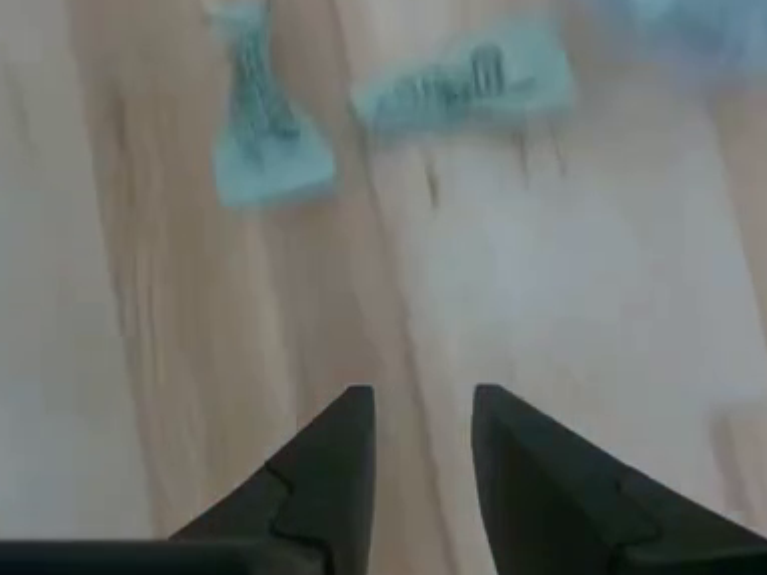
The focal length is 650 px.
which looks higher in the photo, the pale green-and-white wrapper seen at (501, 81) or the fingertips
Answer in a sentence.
In the photo, the pale green-and-white wrapper seen at (501, 81) appears higher than the fingertips.
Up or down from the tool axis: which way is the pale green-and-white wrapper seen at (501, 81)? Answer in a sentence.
To aim directly at the pale green-and-white wrapper seen at (501, 81), the end effector must shift, in its own frame, up.
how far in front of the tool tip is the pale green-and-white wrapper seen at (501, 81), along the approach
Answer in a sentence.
Measured along the approach axis, the fingertips are short of the pale green-and-white wrapper seen at (501, 81) by 9.3 cm.
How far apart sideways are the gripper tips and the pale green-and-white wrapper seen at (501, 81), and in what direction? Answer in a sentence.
The arm's lateral step to align the jaws with the pale green-and-white wrapper seen at (501, 81) is 2.8 cm to the right.
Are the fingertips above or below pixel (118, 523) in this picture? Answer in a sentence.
In the picture, the fingertips are above pixel (118, 523).
